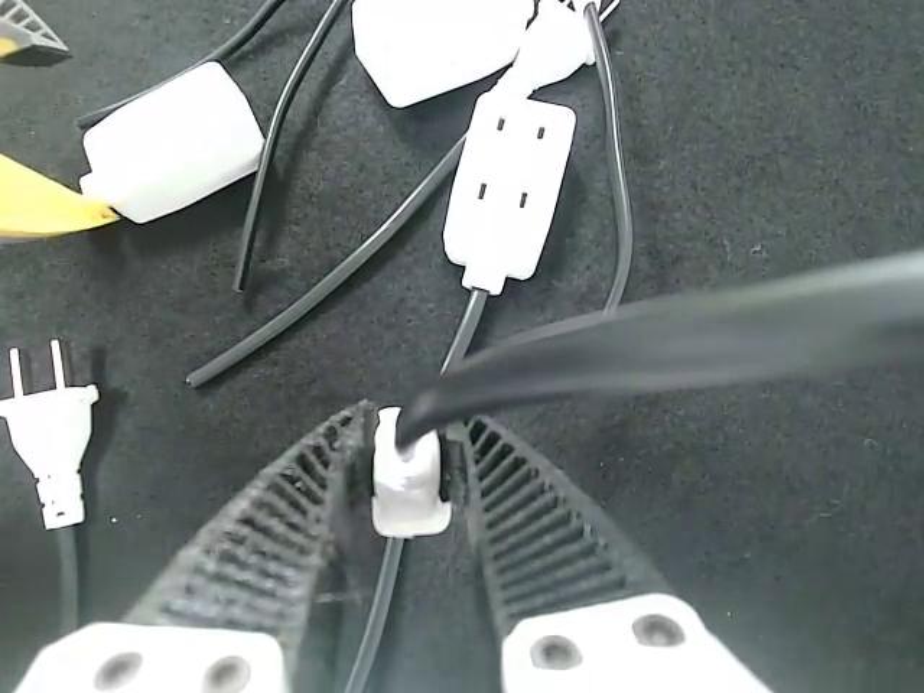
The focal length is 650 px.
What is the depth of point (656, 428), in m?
0.185
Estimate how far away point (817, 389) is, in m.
0.185
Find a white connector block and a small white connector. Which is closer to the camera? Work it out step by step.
White connector block: at (517, 143), depth ≈ 18.7 cm
Small white connector: at (409, 508), depth ≈ 12.3 cm
Comparison: 12.3 < 18.7
Answer: small white connector
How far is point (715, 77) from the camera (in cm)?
21.2
